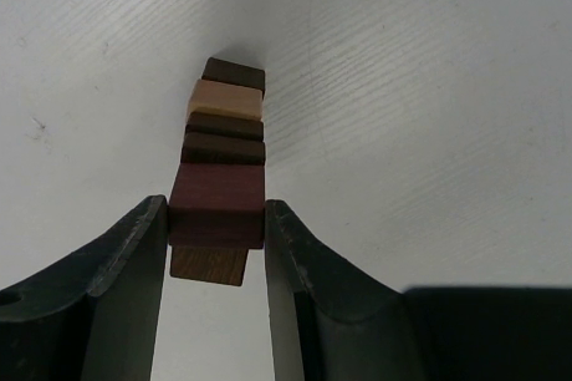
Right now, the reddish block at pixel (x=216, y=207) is 1 millimeter from the gripper tips.
